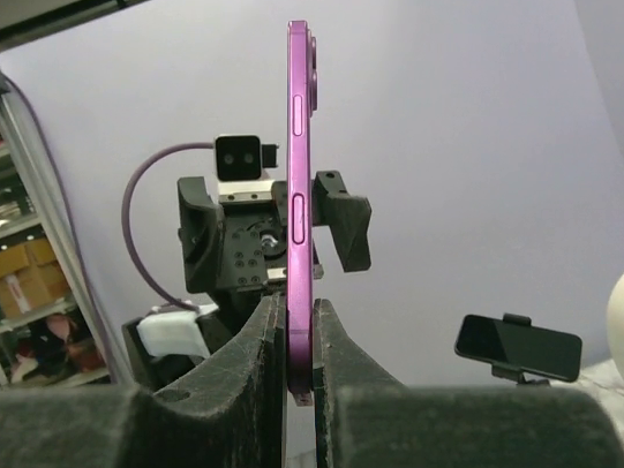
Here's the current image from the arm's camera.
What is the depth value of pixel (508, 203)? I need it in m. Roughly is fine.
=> Looks like 0.86 m.
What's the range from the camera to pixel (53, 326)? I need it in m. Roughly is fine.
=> Pixel (53, 326) sits about 2.25 m away.
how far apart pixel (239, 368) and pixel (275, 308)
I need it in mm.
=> Approximately 42 mm.
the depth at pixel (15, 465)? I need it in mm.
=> The depth is 31 mm.
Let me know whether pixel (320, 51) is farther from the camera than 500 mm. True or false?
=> True
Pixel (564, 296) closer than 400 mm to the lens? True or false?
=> False
